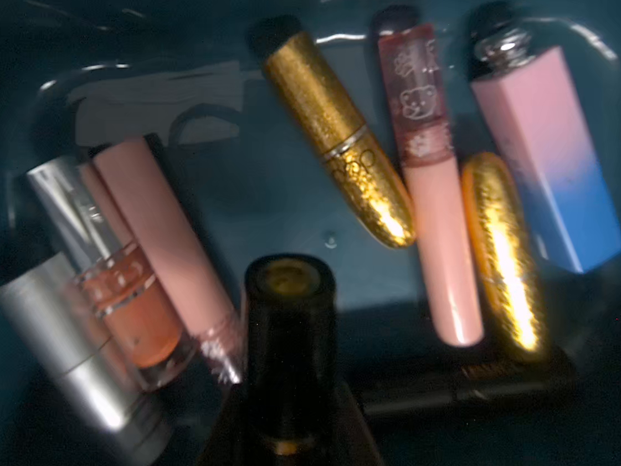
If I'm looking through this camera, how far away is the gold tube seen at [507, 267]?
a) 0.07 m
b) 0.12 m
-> b
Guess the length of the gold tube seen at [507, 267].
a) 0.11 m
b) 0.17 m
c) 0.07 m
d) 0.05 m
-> c
